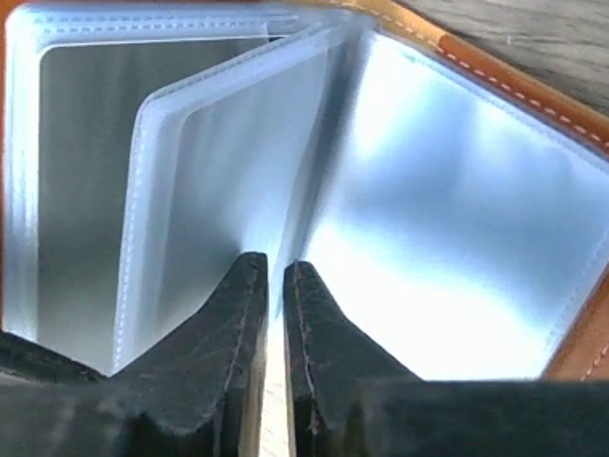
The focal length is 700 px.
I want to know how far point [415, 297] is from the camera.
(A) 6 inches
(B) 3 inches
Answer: A
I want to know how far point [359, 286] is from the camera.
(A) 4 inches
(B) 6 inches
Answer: B
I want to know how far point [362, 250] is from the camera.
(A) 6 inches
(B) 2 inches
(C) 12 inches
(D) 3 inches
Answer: A
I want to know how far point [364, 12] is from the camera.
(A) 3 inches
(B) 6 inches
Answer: B
